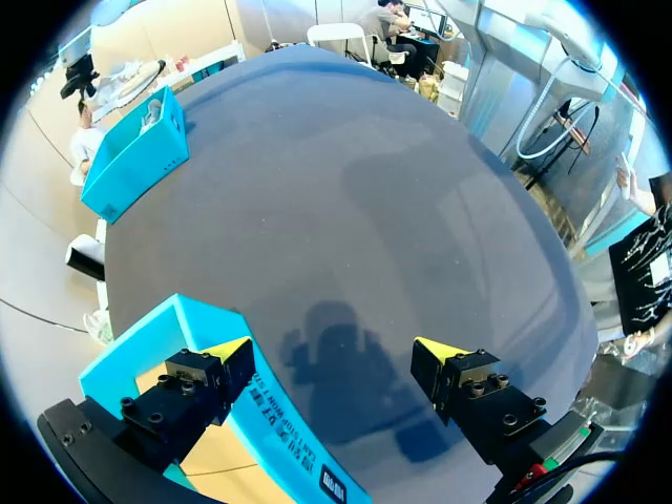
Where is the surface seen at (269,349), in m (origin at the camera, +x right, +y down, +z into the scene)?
(-0.089, 0.126, 0.277)

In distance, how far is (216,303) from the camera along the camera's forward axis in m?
0.299

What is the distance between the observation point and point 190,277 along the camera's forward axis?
1.034 feet

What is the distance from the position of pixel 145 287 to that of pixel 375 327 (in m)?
0.420

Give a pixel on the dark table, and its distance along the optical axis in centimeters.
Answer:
(348, 210), 34.7 centimeters

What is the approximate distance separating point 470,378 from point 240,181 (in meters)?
0.434

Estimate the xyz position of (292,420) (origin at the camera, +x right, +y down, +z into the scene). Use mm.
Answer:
(-51, 199, 213)

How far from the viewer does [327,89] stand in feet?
1.610

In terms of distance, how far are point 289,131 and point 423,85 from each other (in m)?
2.015

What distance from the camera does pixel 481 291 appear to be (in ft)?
0.967

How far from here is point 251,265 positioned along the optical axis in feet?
1.048

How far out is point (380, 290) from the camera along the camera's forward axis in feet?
0.990

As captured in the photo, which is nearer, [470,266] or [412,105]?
[470,266]

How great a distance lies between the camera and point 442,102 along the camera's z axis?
1530 mm

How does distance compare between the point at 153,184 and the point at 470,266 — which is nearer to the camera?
the point at 470,266

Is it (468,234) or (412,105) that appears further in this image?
(412,105)

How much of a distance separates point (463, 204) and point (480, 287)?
154mm

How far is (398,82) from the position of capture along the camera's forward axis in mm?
511
